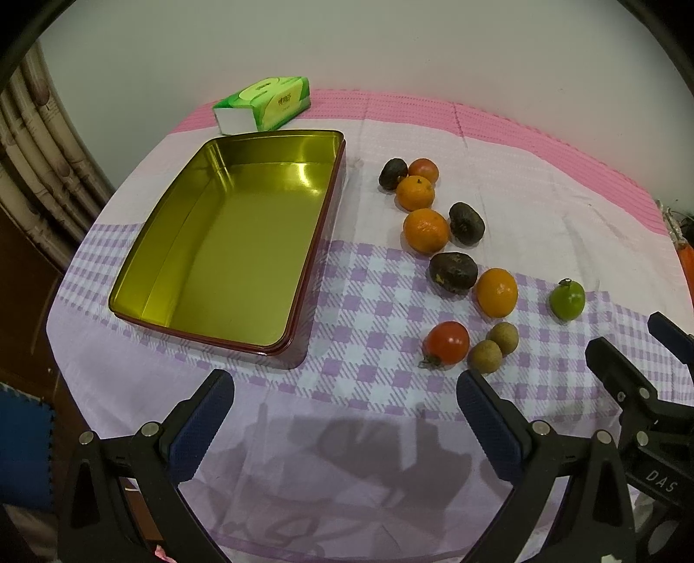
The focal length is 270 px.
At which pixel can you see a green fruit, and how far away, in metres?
(568,299), 0.178 metres

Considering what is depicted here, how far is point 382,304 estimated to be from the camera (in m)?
0.209

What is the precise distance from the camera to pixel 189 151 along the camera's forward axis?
341 mm

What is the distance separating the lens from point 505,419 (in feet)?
0.220

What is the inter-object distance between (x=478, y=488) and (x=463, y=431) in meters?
0.050

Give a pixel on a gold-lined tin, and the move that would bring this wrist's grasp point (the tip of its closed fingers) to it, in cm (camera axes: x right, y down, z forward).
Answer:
(328,143), offset (-1.8, -20.4, 13.5)

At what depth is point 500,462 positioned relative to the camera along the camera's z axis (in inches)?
2.47

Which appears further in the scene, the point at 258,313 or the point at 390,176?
the point at 390,176

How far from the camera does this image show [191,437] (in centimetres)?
6.5

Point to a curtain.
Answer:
(30, 173)

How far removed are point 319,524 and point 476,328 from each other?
7.57 inches

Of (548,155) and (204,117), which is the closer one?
(548,155)

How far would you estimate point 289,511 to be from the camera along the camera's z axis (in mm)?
139

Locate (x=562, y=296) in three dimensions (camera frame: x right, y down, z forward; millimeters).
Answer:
(195, 1, 182)

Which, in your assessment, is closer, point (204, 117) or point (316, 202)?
point (316, 202)

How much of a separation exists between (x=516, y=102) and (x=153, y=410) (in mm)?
708

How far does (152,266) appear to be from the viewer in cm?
21.1

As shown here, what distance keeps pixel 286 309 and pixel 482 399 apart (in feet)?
0.530

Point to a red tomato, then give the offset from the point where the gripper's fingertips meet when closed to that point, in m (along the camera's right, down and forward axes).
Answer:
[448, 342], offset (0.070, -0.003, 0.038)

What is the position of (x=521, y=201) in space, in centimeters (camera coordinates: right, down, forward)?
(21.7, -11.6, 26.3)

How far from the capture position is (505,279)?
0.182 metres

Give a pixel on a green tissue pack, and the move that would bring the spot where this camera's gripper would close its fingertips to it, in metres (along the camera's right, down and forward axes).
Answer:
[265,103], offset (-0.113, -0.306, 0.164)
